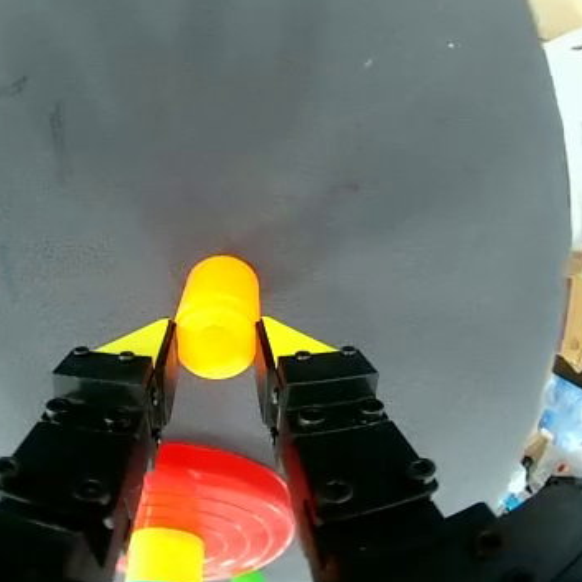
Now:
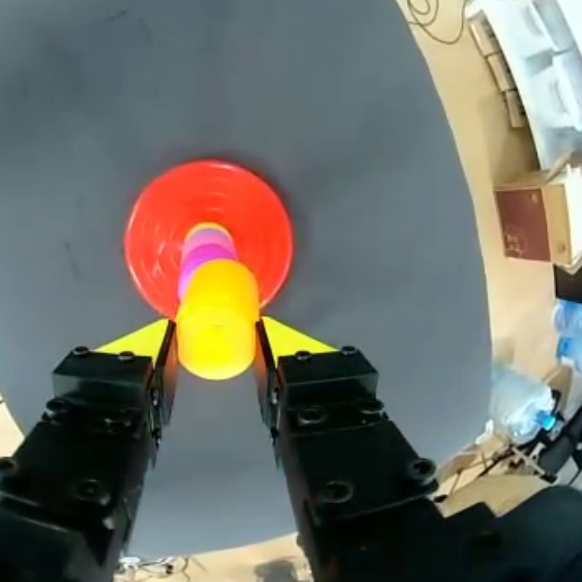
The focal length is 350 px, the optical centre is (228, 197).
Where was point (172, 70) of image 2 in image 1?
[101, 259]
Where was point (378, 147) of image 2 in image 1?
[467, 403]
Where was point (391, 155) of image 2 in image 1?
[479, 409]
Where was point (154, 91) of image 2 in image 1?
[63, 302]
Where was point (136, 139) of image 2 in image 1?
[38, 382]
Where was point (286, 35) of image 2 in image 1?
[386, 193]
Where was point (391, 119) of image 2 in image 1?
[503, 356]
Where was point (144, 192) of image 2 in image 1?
hidden
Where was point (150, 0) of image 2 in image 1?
[69, 52]
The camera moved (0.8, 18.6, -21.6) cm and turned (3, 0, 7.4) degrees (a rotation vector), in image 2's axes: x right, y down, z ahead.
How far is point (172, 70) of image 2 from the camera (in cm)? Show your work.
In image 1: (101, 259)
Lens distortion: too large to triangulate
Depth by eye ~ 36.7 cm
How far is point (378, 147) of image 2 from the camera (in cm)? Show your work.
In image 1: (467, 403)
Lens distortion: too large to triangulate
Depth by eye ~ 37.5 cm
